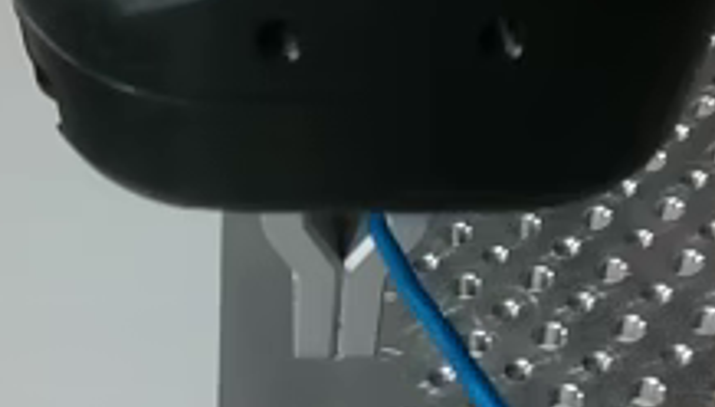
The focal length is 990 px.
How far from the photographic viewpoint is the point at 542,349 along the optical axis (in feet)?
0.893

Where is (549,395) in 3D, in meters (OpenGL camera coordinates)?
(0.050, -0.050, -0.263)

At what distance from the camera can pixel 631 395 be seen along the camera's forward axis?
0.854 ft

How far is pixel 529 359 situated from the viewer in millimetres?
271

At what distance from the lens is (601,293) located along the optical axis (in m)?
0.283

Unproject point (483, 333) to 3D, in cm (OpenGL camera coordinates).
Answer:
(3.5, -3.6, -27.8)

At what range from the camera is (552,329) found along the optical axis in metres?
0.277

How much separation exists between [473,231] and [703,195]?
2.61 inches

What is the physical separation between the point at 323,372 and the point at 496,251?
0.210 ft

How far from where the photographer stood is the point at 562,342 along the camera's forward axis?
273 mm

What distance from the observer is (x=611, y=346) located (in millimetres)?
271

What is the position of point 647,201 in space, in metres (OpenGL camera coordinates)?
(0.085, 0.000, -0.303)

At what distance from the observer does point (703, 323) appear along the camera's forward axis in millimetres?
276

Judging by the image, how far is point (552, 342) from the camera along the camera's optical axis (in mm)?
274
